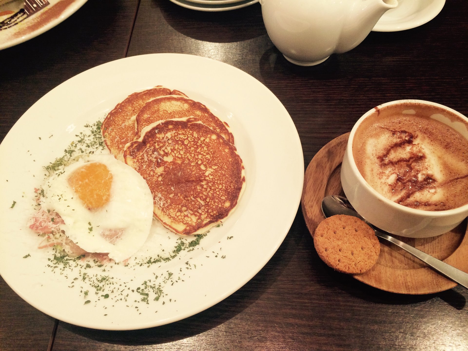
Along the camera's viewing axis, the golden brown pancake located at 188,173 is 13 in out.
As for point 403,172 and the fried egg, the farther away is the fried egg.
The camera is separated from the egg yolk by 13 in.
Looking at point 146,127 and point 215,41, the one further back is point 215,41.
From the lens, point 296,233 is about 12 in away.
